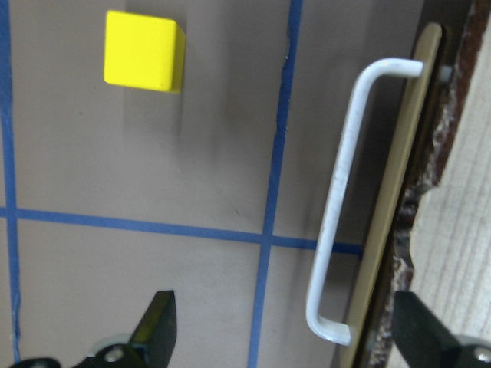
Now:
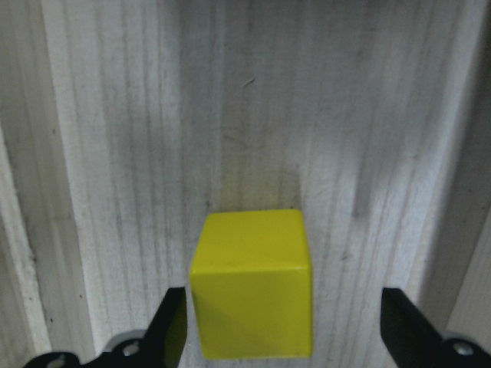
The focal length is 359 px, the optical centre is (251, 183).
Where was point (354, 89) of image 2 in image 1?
out of view
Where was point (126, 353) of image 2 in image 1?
on the gripper
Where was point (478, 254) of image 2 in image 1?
out of view
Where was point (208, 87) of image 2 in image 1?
out of view
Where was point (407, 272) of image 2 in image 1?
out of view
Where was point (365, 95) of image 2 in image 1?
out of view
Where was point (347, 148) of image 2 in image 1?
out of view
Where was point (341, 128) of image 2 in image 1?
out of view
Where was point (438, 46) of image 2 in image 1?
out of view
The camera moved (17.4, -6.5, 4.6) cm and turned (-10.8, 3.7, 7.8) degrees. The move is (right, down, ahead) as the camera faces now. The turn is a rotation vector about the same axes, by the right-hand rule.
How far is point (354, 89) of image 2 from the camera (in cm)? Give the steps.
In image 1: out of view, so can't triangulate
Estimated depth ~ 16.6 cm
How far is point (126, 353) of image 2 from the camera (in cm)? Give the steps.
In image 1: it moves with the camera, so can't triangulate
Estimated depth ~ 9.5 cm
